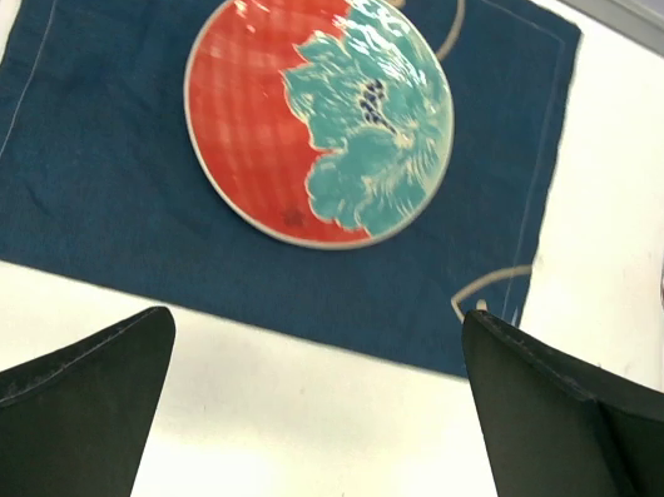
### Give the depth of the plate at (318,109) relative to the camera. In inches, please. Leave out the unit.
16

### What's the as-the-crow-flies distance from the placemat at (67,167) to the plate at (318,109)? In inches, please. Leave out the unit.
8

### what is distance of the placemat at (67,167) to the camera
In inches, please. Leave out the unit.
14

